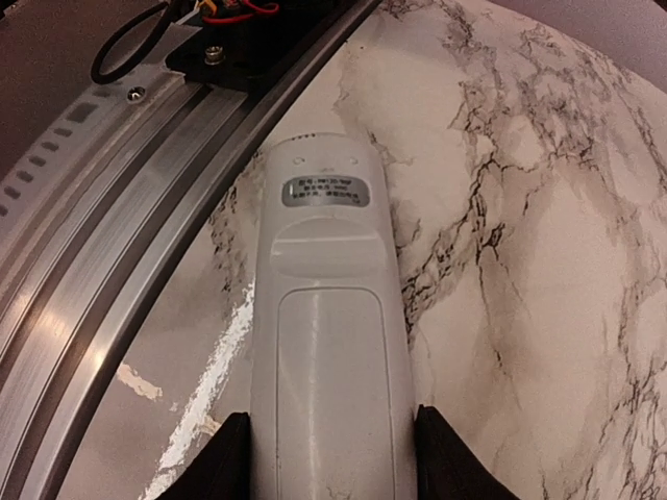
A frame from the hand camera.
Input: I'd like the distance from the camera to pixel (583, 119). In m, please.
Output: ~0.178 meters
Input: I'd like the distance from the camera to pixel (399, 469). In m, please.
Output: ~0.071 meters
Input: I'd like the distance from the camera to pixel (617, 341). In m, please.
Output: ~0.110 meters
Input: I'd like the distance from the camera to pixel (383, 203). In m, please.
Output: ~0.117 meters
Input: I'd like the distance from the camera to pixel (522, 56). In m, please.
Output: ~0.210 meters
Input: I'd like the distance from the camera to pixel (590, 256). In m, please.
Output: ~0.129 meters
